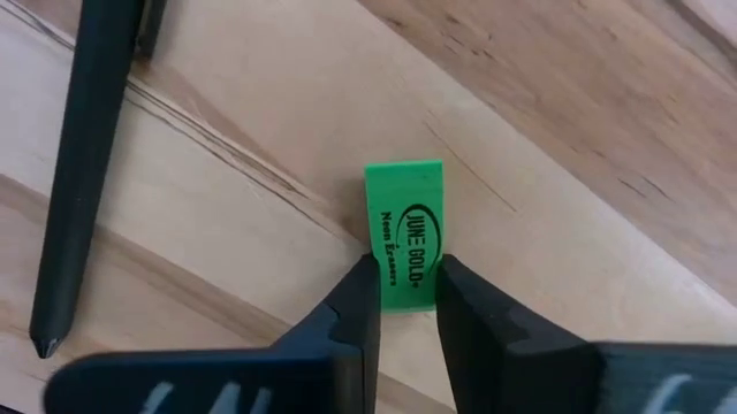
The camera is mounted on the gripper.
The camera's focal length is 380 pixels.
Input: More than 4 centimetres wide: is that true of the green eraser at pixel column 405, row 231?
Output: No
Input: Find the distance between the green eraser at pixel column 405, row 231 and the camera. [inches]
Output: 3.6 inches
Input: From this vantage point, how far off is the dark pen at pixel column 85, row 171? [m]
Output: 0.091 metres
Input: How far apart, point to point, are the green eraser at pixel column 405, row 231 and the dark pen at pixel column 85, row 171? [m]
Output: 0.080 metres
